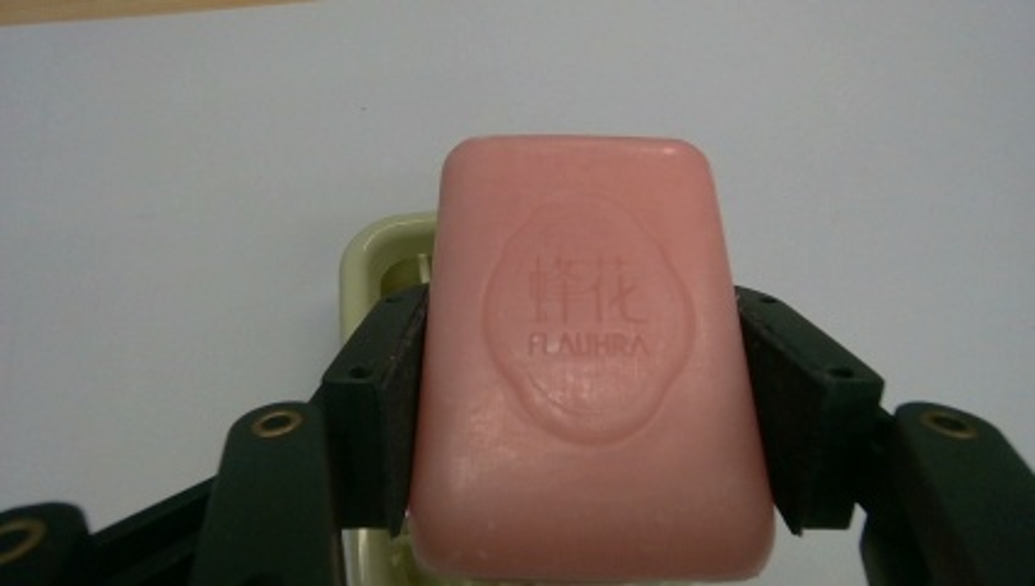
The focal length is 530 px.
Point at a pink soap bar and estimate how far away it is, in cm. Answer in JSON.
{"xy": [591, 467], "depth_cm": 6.7}
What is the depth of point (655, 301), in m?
0.075
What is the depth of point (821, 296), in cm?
20.3
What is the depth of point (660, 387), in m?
0.071
